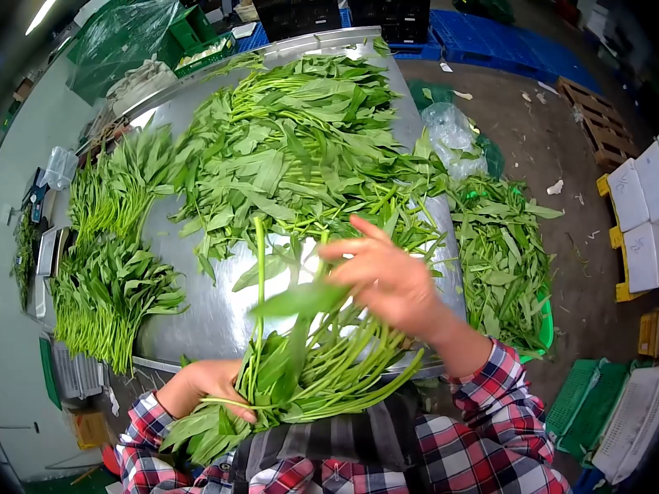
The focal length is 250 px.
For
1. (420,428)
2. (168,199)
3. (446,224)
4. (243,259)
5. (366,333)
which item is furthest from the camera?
(168,199)

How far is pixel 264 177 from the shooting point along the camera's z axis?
510mm

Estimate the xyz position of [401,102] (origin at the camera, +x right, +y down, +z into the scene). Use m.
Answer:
(0.200, -0.398, 0.599)

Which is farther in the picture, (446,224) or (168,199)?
(168,199)

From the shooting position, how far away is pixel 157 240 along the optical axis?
2.034ft

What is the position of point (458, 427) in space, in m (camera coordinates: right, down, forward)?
(0.127, 0.175, 0.176)

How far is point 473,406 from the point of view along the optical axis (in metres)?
0.228

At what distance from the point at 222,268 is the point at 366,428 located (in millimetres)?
471

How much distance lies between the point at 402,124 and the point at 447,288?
41.4 cm

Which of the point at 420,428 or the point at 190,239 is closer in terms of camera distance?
the point at 420,428

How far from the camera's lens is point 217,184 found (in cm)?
56.2

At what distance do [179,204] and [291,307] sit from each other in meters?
0.630

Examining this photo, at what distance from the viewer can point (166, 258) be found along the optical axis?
0.606m

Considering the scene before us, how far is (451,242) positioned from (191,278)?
0.614 metres

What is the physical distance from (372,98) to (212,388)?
66.8 centimetres

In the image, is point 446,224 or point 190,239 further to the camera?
point 190,239

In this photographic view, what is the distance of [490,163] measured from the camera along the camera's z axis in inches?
34.00

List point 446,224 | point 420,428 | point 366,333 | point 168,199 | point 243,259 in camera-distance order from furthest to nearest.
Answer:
point 168,199 > point 243,259 > point 446,224 > point 366,333 > point 420,428

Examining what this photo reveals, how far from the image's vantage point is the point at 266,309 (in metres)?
0.185

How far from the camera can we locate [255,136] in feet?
1.746

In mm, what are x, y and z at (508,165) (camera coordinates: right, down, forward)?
(1238, -559, 1362)

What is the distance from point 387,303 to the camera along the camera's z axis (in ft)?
0.660

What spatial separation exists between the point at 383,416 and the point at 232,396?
0.169 m
